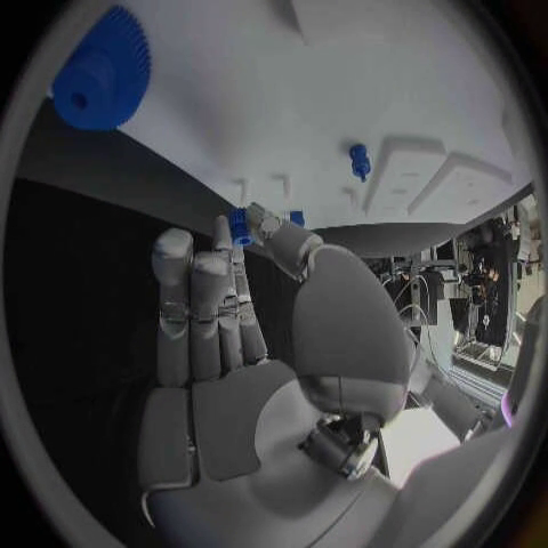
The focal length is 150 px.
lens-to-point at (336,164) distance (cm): 11
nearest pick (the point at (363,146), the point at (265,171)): point at (363,146)
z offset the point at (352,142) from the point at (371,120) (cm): 2
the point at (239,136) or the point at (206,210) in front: point at (239,136)
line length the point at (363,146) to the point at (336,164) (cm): 3
